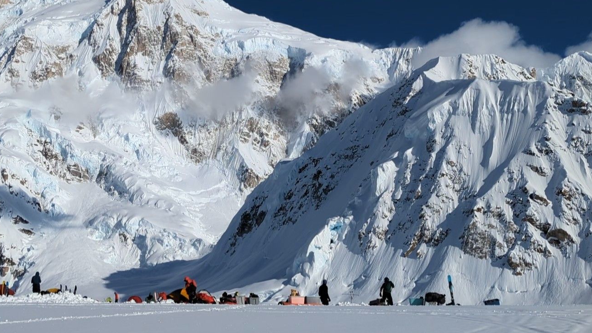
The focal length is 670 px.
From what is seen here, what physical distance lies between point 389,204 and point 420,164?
18.3 feet

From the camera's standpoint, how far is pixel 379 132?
79805 mm

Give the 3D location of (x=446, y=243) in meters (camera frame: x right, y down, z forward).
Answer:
(13.23, 6.78, 60.82)

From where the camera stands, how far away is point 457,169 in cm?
6661

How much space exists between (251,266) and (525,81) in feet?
119

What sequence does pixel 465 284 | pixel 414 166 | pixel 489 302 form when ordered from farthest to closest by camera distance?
1. pixel 414 166
2. pixel 465 284
3. pixel 489 302

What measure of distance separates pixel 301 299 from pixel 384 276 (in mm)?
21154

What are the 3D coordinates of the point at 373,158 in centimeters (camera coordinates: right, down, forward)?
(861, -92, 7545)

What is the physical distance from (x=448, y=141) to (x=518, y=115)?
7260 mm

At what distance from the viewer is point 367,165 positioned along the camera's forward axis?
75475mm

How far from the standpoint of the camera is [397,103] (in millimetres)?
80286

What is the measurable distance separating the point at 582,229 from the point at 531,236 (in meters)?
4.37

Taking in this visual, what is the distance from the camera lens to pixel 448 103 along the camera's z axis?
71772 millimetres

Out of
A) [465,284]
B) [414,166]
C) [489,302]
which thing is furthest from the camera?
[414,166]

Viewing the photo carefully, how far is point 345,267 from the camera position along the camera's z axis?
64.4 m

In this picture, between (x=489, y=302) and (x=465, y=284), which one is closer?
(x=489, y=302)

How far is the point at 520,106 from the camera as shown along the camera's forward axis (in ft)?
227

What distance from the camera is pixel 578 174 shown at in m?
62.5

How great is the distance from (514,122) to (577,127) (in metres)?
5.60

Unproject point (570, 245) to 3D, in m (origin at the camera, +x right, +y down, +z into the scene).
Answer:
(22.70, 6.58, 57.88)

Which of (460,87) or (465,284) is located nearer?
(465,284)

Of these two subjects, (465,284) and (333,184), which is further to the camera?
(333,184)

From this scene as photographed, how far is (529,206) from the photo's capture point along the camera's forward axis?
60165 millimetres
